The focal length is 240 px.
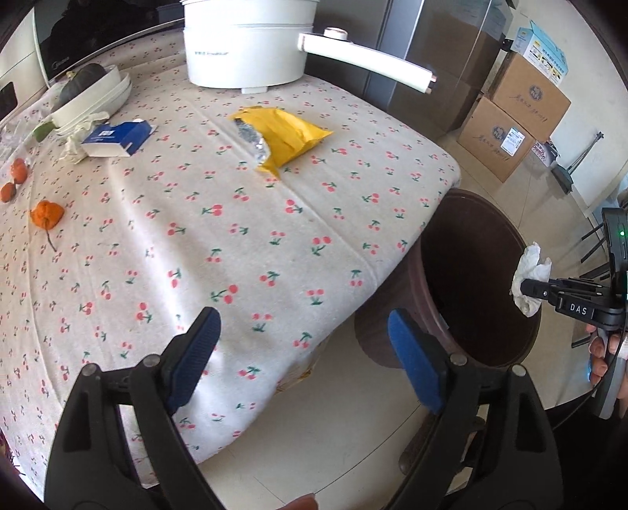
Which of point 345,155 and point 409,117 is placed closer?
point 345,155

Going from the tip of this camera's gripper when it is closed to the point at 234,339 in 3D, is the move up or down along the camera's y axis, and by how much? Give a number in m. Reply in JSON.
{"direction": "down", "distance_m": 0.022}

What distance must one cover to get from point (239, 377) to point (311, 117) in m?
0.305

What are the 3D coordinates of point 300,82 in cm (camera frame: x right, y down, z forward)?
(-0.5, -29.7, 36.3)

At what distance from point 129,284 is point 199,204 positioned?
0.091m

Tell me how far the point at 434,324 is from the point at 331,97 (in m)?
0.355

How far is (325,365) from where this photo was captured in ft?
1.400

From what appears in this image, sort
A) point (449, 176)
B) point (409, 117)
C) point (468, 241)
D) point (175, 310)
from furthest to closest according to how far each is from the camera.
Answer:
point (409, 117)
point (468, 241)
point (449, 176)
point (175, 310)

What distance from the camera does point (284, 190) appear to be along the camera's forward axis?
0.678 feet

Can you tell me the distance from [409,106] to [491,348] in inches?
21.85

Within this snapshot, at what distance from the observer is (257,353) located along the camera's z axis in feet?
0.440

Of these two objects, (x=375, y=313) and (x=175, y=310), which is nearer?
(x=175, y=310)

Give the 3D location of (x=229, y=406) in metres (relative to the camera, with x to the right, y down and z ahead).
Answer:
(-0.051, 0.110, 0.134)

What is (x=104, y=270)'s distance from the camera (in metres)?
0.159

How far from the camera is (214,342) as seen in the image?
0.320 ft

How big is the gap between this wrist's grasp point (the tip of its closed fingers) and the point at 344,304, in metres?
0.040

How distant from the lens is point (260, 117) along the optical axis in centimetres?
23.7

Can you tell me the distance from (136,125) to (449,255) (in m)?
0.538

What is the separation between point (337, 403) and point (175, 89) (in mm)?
659

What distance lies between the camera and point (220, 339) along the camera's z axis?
0.133 metres

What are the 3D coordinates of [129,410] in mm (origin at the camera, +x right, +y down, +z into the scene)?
(-117, 110, 102)

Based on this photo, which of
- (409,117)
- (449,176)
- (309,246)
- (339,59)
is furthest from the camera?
(409,117)

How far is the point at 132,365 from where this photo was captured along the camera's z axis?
0.419 feet

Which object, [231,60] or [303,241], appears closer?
[303,241]

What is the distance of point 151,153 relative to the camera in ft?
0.728

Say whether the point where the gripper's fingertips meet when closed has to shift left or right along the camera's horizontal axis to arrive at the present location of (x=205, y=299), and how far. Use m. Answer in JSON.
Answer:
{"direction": "left", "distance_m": 0.064}

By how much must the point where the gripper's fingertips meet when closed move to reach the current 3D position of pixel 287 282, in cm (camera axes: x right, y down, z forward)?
(-1.1, -1.1, 3.2)
